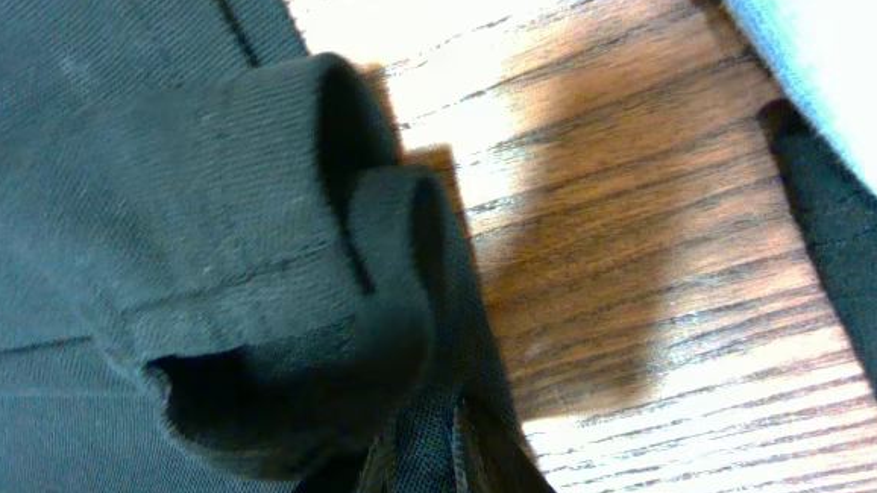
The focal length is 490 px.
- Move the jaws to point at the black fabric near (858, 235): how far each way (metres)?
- right 0.064 m, then up 0.042 m
